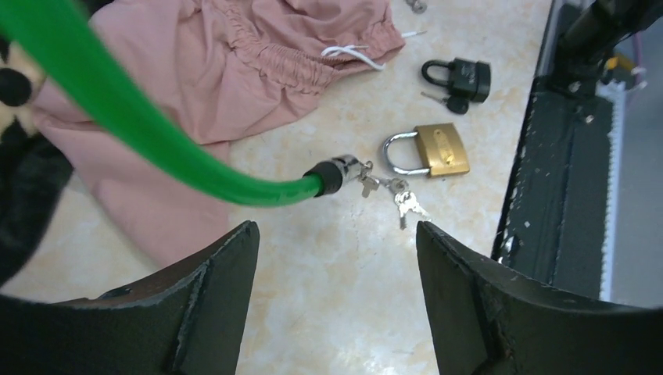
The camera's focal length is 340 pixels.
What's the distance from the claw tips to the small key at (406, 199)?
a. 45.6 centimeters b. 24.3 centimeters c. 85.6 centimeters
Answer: b
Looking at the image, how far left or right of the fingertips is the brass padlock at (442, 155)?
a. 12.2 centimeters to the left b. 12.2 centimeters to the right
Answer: b
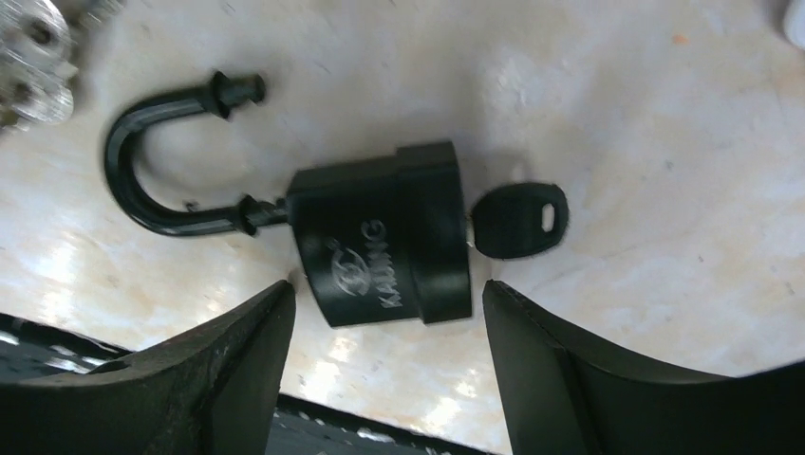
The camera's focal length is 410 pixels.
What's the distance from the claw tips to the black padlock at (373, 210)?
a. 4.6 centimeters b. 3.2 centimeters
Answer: a
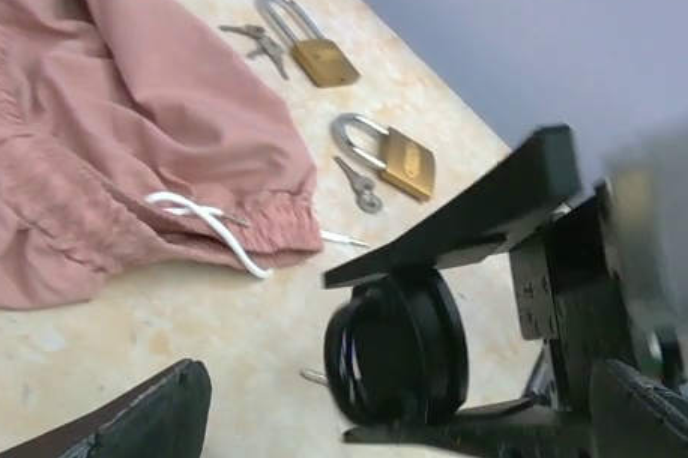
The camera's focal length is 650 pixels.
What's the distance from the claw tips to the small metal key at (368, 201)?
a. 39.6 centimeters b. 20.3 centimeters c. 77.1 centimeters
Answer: a
